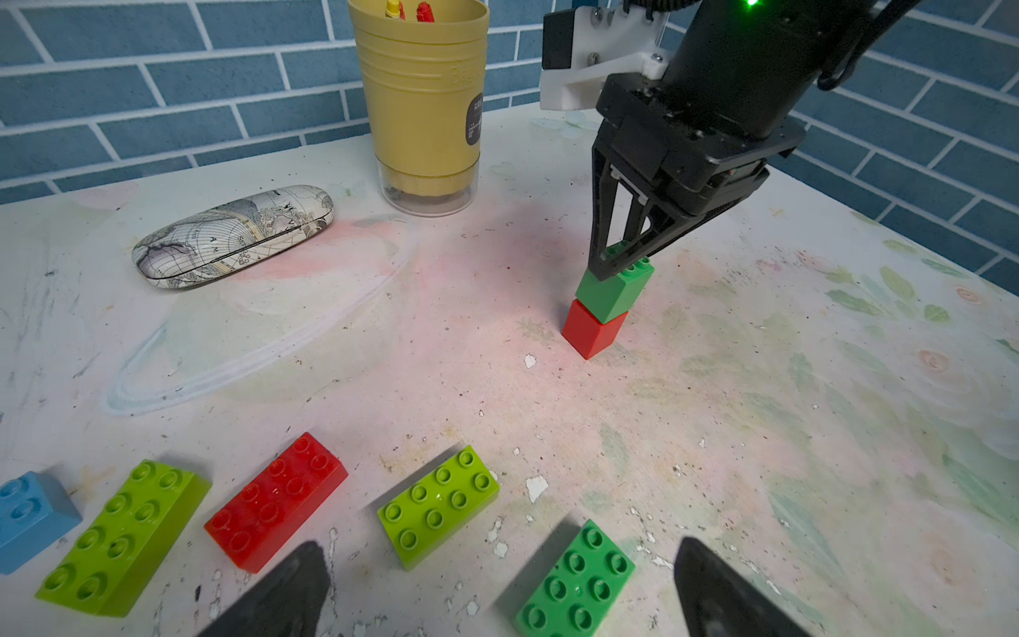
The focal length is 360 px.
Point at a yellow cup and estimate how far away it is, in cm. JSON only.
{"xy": [422, 60], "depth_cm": 28.0}
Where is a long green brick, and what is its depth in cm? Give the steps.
Pixel: (104, 574)
Opposite edges: (94, 521), (159, 564)
Size in pixels = √((159 - 94)² + (564 - 521)²) = 78 px
Real size ≈ 3.8 cm
Depth = focal length × real size / size in pixels = 360 × 3.8 / 78 = 17.5 cm
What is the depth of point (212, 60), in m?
0.372
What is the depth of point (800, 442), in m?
0.269
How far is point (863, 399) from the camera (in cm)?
29.9
